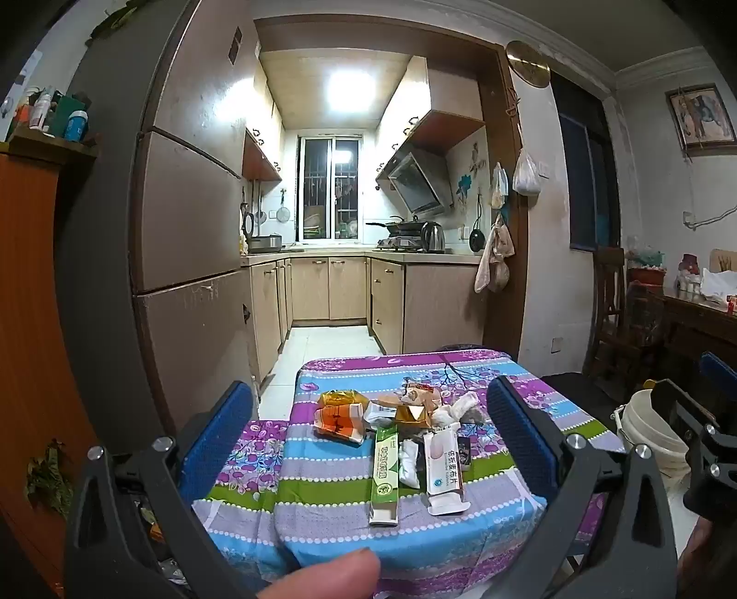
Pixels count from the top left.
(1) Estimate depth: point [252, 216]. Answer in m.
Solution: Somewhere near 2.804 metres.
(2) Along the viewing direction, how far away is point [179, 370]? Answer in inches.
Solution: I'd say 21.3 inches.
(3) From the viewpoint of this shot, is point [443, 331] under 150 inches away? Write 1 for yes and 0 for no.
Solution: 1
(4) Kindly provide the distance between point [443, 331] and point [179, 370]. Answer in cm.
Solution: 136.5 centimetres
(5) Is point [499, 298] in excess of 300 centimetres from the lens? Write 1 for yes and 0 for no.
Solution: 0
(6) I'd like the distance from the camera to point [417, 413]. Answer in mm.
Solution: 401 millimetres from the camera.
